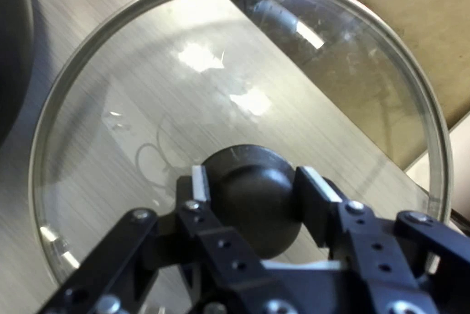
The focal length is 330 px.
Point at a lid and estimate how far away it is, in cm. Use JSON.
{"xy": [268, 66], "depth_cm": 21.3}
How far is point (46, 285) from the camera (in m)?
0.225
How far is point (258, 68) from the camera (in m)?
0.214
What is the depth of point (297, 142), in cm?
21.4
